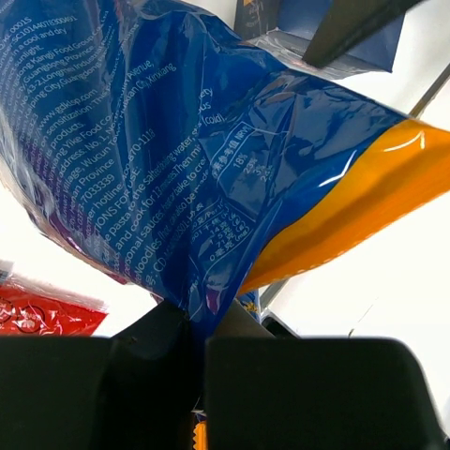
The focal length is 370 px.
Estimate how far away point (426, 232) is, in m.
0.529
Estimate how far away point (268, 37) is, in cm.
29.4
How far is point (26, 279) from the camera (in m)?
0.313
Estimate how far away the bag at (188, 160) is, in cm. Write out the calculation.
Real span ≈ 7.7 cm
Edges: (130, 281), (245, 46)
Apparent span = √((245 - 130)² + (281 - 46)²) = 262 px
Depth = focal length · real span / apparent span = 370 · 7.7 / 262 = 10.9 cm
